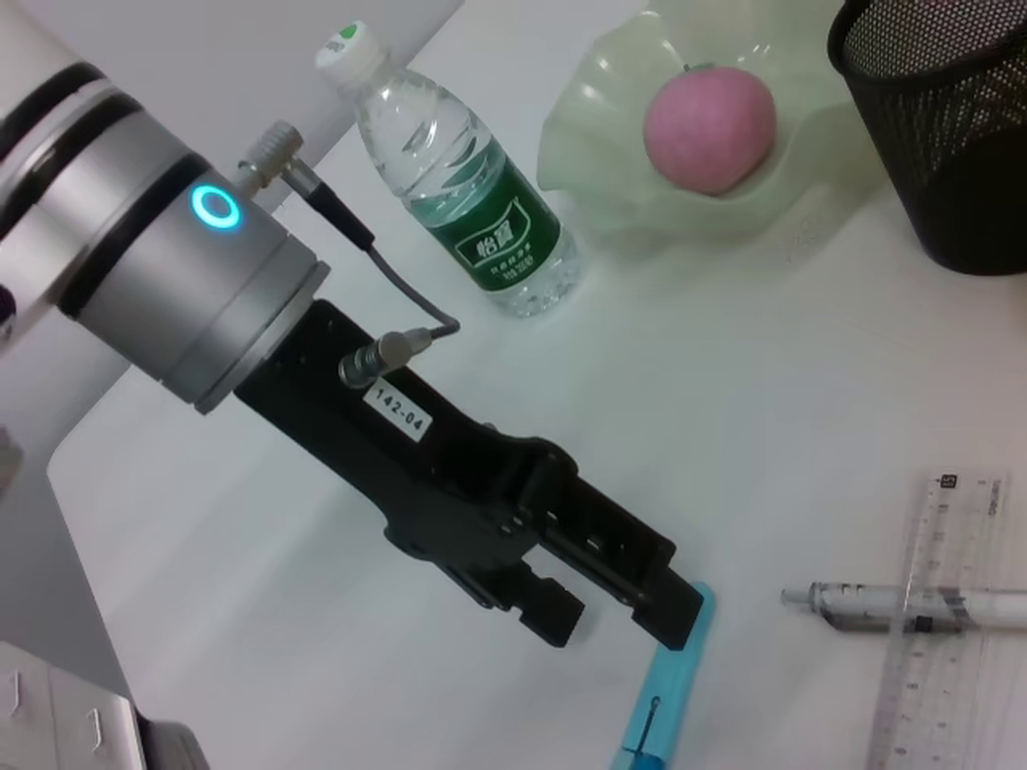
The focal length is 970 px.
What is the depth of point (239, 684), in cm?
50.9
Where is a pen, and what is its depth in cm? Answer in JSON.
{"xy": [851, 605], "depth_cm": 32.4}
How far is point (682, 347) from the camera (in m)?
0.468
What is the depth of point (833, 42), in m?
0.363
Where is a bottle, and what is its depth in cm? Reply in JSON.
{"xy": [437, 156], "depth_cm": 48.3}
